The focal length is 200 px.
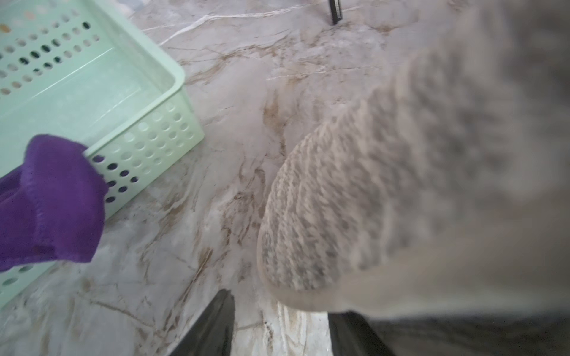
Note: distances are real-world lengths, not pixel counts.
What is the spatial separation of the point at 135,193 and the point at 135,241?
4.9cm

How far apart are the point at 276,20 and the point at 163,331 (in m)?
0.416

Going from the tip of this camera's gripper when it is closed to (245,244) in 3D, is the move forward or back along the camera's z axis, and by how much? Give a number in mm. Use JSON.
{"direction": "forward", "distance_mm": 112}

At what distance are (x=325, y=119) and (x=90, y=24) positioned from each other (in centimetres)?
35.3

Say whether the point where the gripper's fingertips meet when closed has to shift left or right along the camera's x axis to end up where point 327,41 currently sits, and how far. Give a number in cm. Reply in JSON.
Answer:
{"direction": "right", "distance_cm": 6.9}

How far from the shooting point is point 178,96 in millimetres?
184

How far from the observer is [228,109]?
267 mm

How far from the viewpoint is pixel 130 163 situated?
19.2cm

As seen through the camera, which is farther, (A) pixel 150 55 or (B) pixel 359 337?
(A) pixel 150 55

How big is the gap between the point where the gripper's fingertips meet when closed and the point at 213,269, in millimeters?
129

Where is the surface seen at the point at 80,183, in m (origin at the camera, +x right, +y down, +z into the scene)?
(-0.148, 0.000, 0.146)

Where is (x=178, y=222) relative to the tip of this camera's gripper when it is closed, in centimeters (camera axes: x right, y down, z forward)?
(-11.3, -1.1, 12.2)

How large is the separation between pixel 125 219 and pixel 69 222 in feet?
0.240

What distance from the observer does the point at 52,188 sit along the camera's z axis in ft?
0.457

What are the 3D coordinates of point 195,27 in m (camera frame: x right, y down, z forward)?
(-0.143, -0.240, 0.328)

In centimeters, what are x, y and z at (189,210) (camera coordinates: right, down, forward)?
(-10.2, 2.9, 22.1)

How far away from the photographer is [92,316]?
0.189 meters

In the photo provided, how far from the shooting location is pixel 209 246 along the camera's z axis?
0.681ft

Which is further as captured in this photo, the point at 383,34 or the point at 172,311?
the point at 383,34

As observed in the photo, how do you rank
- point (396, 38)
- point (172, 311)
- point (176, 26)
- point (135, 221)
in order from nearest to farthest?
point (172, 311), point (135, 221), point (396, 38), point (176, 26)

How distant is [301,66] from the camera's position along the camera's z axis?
11.44 inches

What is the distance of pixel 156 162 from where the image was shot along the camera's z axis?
218 millimetres

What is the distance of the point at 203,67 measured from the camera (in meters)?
0.296

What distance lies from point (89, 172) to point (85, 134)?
163mm

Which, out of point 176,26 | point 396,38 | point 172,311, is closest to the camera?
point 172,311

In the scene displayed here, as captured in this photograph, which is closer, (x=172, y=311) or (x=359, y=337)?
(x=359, y=337)

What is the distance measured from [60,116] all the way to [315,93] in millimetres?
347
